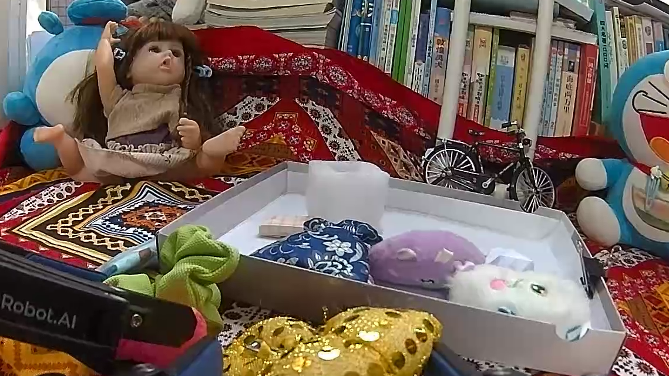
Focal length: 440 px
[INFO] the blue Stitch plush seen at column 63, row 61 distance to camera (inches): 18.2
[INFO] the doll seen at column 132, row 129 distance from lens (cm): 44.7
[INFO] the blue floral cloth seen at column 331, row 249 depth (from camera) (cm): 27.8
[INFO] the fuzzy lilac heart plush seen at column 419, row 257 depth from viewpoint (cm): 26.3
